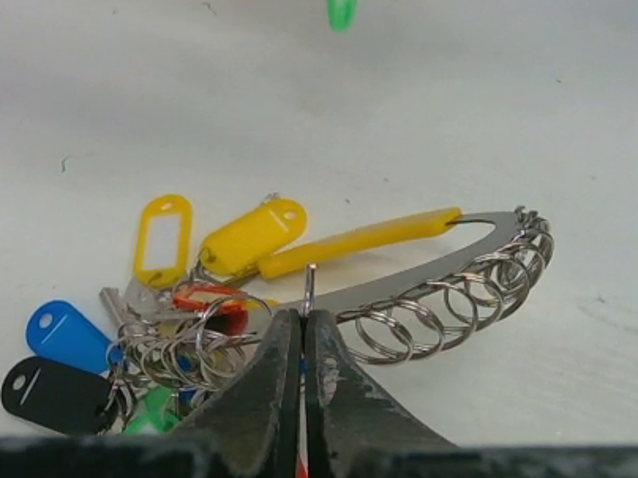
Is the list [the yellow tag @ (166, 221), the blue tag @ (60, 335)] already sorted by image x from largest to smallest, with x growing rightward?
yes
If the photo were cut along a vertical line running between the yellow tag @ (166, 221) and the black tag @ (46, 393), which piece would hold the black tag @ (46, 393), the left or right one?
left
Trimming the picture strip by strip from its bottom, does the black tag @ (46, 393) survive longer than the yellow tag @ (166, 221)?
no
If this photo were flipped upside down, would the yellow tag @ (166, 221) appear below the blue tag @ (60, 335)?
yes
